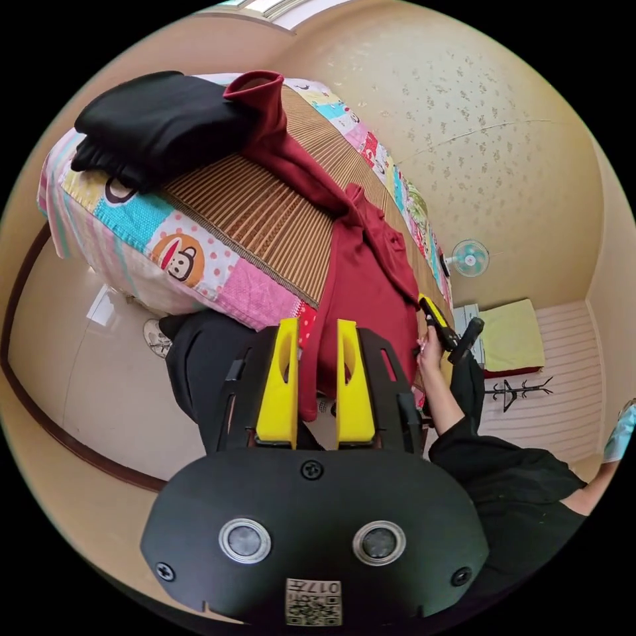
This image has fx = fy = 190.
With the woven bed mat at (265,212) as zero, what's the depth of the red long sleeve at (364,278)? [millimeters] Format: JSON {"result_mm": 172}
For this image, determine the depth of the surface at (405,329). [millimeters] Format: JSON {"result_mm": 605}
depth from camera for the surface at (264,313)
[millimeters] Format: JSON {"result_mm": 282}
